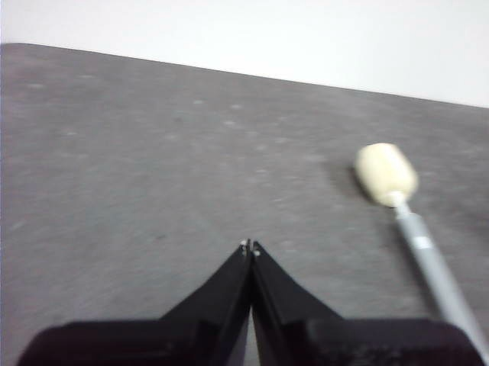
- left or right of the jaws: the grey handle @ (455, 310)
A. right
B. left
- A
- How much up-down offset separates the grey handle @ (455, 310) from the TCP's approach line in the tool frame?
A. up 126 millimetres
B. down 126 millimetres
- B
